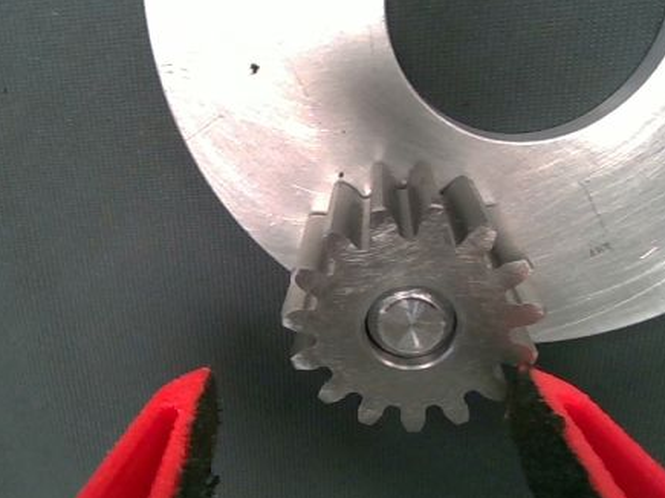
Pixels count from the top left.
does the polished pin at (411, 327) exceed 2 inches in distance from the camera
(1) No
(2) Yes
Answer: (2) Yes
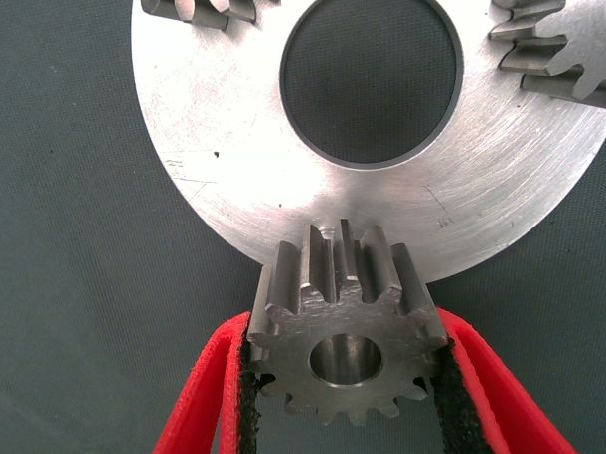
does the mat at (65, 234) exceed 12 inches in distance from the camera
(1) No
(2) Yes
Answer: (1) No
